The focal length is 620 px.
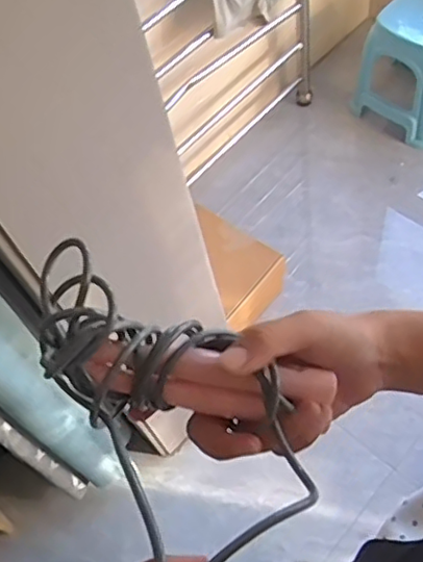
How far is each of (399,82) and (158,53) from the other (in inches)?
26.30

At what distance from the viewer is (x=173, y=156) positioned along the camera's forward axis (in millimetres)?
844

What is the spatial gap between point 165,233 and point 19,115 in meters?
0.321

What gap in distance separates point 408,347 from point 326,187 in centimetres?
144.0

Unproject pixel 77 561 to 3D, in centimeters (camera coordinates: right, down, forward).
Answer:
(-26.9, 57.1, 131.4)

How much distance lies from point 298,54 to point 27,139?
1301 mm

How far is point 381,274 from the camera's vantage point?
5.119ft

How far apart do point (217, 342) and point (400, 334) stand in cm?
11.0

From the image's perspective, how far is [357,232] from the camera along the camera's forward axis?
1.666 metres

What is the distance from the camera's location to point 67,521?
4.535 feet

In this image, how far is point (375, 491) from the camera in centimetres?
130.3

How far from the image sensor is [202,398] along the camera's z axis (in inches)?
13.06

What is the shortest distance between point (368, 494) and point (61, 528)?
655 millimetres

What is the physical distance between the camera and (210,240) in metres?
1.493

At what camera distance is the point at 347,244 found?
64.86 inches

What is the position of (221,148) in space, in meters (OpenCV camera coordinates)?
(0.033, -0.407, 1.893)

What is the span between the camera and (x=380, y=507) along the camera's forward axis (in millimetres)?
1290

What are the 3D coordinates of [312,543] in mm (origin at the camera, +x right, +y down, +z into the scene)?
(209, 537, 1284)
